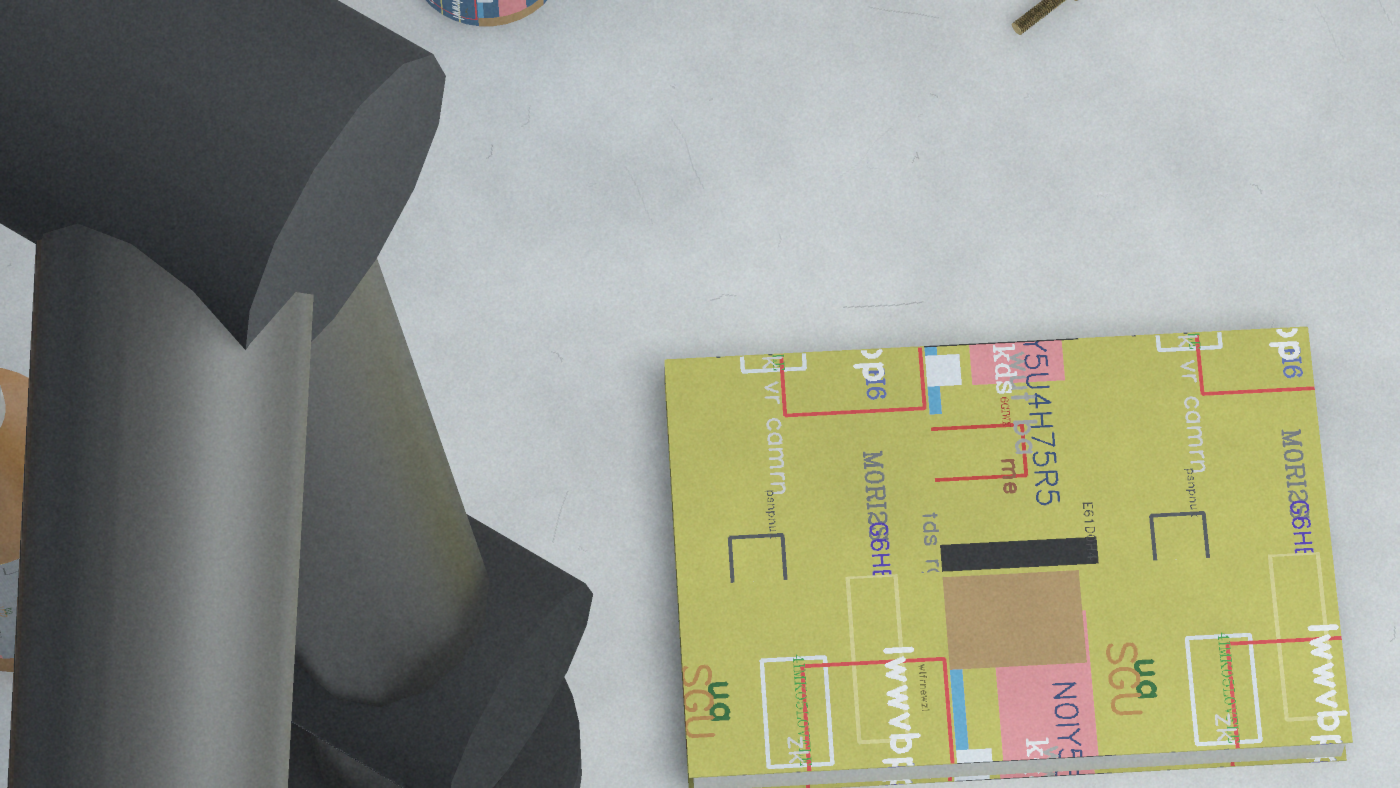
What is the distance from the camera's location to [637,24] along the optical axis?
7.133ft

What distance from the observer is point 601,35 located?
7.127 ft

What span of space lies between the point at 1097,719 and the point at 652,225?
0.27m

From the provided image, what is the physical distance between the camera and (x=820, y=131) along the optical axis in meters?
2.16

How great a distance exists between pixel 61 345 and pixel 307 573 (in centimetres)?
32.1

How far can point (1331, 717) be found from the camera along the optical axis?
2042 millimetres

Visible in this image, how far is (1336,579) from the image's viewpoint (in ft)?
6.84

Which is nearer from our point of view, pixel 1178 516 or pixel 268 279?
pixel 268 279

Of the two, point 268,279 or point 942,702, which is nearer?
point 268,279

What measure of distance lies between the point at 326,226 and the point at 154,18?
0.07 meters

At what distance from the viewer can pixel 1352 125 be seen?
7.080 feet

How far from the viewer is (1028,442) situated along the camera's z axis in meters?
2.08

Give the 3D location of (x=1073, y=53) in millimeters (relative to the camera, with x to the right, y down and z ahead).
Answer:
(146, -133, 2170)

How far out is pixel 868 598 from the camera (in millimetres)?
2059

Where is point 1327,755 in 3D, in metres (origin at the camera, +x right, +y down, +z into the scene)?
(0.232, 0.134, 2.055)

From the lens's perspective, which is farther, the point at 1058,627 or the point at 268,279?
the point at 1058,627

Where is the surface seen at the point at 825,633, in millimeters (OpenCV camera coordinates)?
(46, 88, 2054)

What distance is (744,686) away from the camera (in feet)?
6.71

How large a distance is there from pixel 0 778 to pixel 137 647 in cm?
67.6

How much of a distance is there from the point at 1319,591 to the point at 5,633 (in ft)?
1.59
